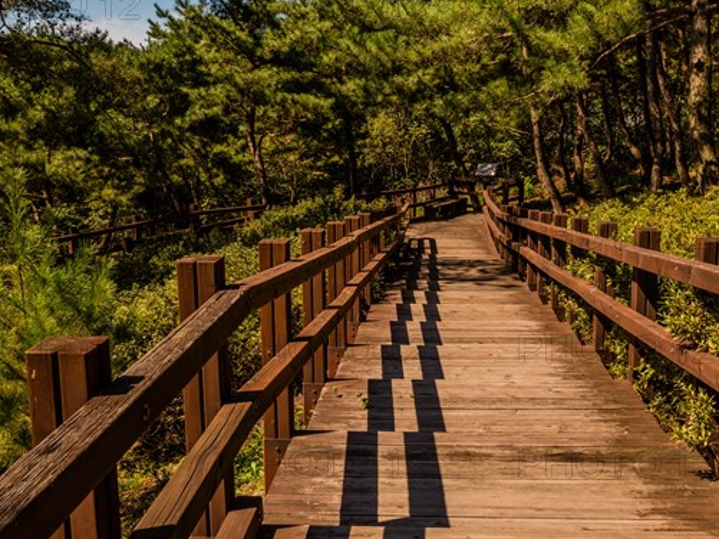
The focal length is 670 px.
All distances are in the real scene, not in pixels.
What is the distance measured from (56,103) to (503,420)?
57.7ft

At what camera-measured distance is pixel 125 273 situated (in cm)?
1749

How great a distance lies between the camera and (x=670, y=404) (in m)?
4.55

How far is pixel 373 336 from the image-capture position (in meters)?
7.42

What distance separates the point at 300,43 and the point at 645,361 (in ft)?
66.3

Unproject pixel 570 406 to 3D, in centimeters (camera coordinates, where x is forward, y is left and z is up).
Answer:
(494, -156, -102)

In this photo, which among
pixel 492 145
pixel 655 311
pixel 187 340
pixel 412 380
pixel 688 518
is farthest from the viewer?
pixel 492 145

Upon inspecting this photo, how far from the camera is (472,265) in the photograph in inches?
538

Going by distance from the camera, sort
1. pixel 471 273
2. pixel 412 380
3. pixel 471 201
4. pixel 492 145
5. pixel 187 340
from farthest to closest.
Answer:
1. pixel 492 145
2. pixel 471 201
3. pixel 471 273
4. pixel 412 380
5. pixel 187 340

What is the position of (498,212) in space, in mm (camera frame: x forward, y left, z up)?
(13373, -2785, 1133)

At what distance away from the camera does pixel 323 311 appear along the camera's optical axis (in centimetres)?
532

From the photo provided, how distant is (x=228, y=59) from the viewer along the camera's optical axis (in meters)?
23.7

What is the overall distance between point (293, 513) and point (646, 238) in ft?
9.94

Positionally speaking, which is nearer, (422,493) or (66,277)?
(422,493)

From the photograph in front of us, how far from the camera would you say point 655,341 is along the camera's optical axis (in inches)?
161

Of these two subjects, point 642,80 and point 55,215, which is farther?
point 642,80

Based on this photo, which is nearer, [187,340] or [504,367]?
[187,340]

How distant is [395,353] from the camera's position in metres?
6.54

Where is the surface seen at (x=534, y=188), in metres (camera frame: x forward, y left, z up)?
(38.26, -10.03, 4.64)

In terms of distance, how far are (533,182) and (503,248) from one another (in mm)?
29388

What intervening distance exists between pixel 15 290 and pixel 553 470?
5.12 metres

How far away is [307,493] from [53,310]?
3.50 metres

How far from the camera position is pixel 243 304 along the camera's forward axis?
3.02 meters
